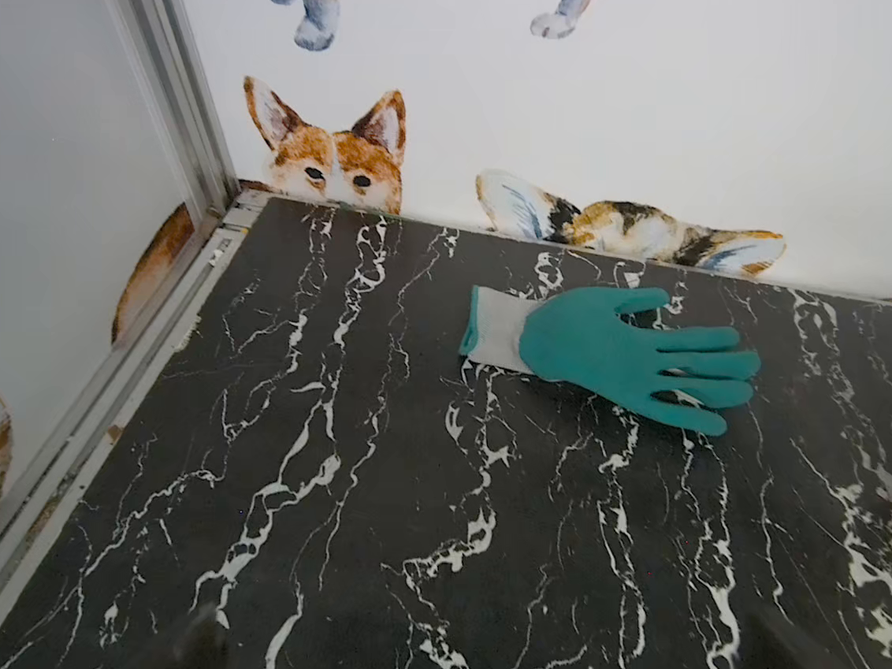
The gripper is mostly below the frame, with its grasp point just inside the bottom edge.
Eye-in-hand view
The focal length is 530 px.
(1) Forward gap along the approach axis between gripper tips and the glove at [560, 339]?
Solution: 0.295 m
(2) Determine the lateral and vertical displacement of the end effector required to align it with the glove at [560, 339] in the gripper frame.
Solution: right by 0.054 m, down by 0.091 m
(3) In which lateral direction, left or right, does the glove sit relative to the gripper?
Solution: right
